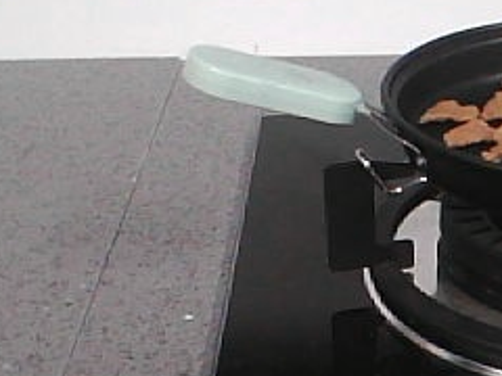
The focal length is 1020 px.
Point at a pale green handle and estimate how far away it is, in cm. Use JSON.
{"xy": [264, 82], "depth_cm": 35.8}
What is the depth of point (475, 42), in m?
0.47
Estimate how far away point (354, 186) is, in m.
0.41
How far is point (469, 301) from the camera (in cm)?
41.6
